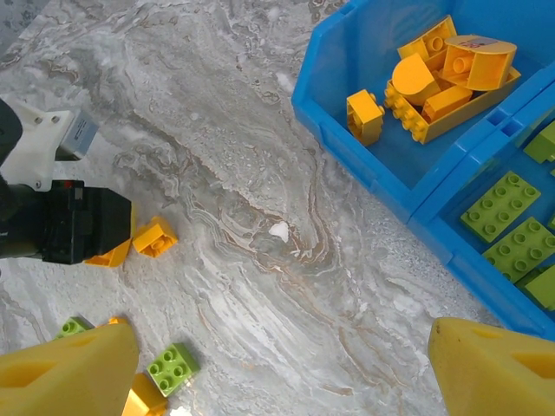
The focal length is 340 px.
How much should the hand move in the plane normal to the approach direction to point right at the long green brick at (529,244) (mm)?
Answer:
Right: 207 mm, down: 74 mm.
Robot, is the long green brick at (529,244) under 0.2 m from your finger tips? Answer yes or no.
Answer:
No.
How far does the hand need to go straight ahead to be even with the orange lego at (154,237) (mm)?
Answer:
Approx. 215 mm.
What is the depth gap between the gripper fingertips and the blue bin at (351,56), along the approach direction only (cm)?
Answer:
Approx. 26.6 cm.
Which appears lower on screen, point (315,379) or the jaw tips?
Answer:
Point (315,379).
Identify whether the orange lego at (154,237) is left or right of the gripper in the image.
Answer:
Left.
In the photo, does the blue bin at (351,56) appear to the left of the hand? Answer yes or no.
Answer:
No.
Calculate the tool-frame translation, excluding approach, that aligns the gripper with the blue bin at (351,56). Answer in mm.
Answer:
Right: 66 mm, up: 66 mm.
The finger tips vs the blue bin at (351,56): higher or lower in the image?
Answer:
Lower.
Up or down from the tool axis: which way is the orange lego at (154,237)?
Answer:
Down.
